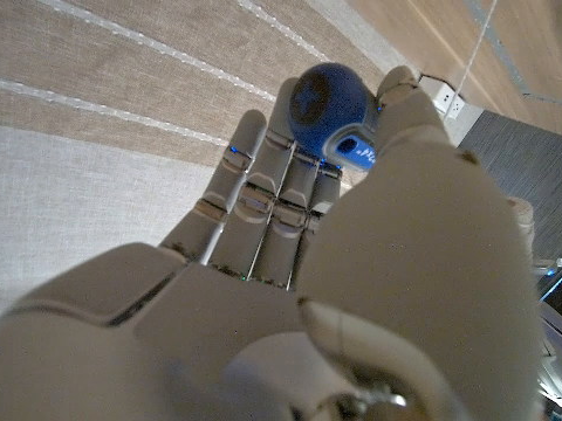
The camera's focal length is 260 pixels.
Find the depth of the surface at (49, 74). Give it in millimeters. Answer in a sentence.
The surface at (49, 74) appears at a camera distance of 384 mm.
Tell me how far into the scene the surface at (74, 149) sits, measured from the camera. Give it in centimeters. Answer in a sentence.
The range from the camera to the surface at (74, 149) is 43.7 cm.
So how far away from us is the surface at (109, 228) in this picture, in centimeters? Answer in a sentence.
The surface at (109, 228) has a depth from the camera of 52.4 cm.
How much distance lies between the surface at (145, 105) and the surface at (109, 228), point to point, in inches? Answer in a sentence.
A straight line from the surface at (145, 105) to the surface at (109, 228) would be 9.1 in long.
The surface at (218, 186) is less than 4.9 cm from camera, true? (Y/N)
N
